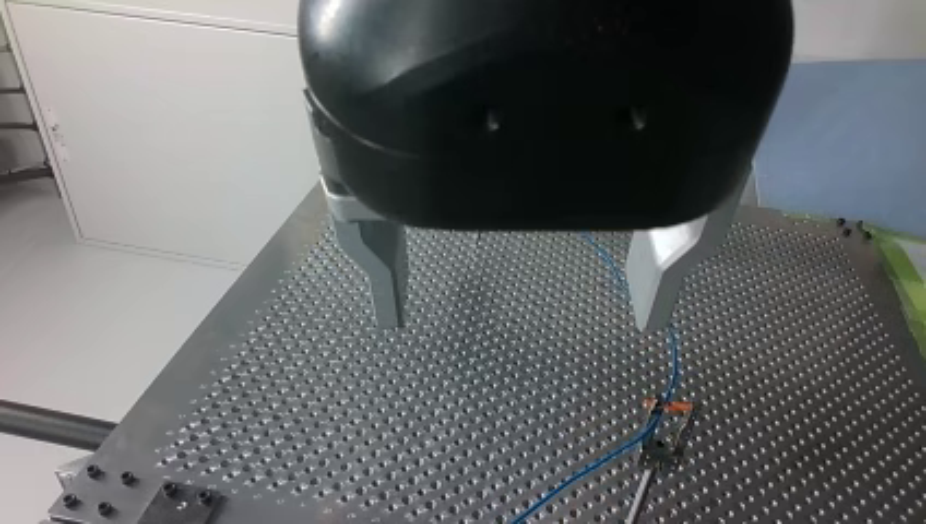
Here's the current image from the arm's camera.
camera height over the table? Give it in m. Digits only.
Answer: 0.48
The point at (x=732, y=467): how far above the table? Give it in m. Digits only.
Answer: 0.00
